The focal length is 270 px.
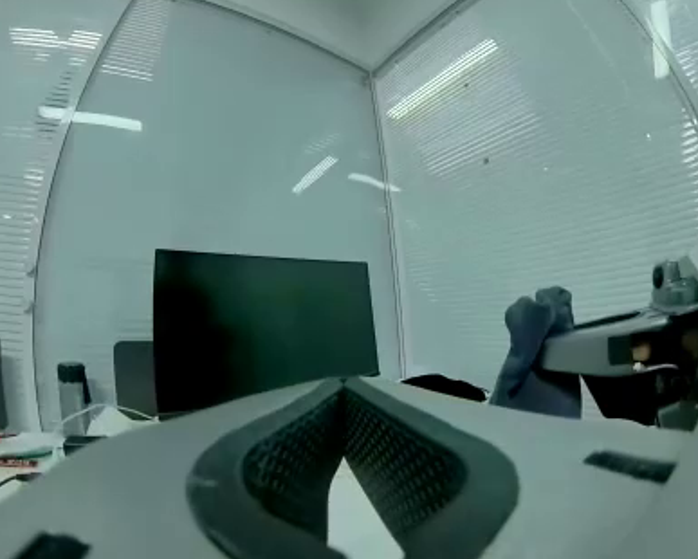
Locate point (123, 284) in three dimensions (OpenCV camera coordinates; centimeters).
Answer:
(-60.5, 2.7, 60.7)

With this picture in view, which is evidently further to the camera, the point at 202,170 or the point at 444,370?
the point at 444,370

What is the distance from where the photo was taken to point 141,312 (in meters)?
0.632

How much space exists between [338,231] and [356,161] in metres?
0.375

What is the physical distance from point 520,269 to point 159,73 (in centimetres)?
141.8

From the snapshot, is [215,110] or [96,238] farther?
[215,110]

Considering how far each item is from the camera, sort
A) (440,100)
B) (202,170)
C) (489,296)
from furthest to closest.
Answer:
(440,100), (489,296), (202,170)

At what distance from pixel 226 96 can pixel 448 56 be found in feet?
3.264

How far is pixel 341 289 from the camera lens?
81.7 centimetres

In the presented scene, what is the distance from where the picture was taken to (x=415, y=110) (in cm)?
112.9

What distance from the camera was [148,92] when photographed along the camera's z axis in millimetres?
648

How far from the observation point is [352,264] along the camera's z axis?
858mm

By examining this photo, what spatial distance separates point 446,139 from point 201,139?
953 mm

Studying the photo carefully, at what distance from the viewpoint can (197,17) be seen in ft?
2.417

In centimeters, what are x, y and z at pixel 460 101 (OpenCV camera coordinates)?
(47.7, -72.6, 95.0)

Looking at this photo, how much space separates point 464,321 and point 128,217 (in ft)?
3.803

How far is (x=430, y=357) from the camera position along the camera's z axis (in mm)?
1099

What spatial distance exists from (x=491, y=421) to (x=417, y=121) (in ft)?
4.377

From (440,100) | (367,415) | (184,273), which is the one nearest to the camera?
(367,415)

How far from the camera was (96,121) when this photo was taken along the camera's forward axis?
0.551 m

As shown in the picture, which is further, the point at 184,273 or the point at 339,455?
the point at 184,273

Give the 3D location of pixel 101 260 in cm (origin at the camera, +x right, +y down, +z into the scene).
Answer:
(-66.0, -3.3, 57.4)

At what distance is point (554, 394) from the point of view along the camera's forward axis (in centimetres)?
17.2
